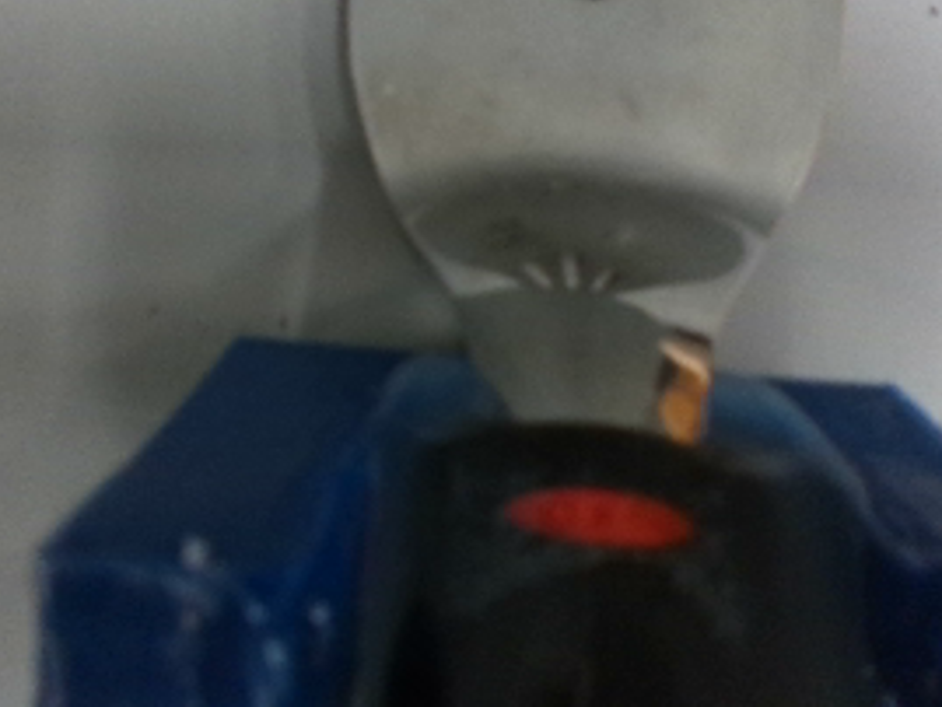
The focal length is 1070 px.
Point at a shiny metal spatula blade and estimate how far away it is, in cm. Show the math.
Location: (593, 50)
Edges: (372, 150), (814, 150)
Span in the image = 814 - 372 = 442 px
True span ≈ 3.5 cm
Depth = focal length * true span / span in the image = 1070 * 3.5 / 442 = 8.5 cm
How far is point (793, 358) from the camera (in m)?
0.09
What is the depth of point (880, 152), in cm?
9.4
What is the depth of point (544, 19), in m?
0.09
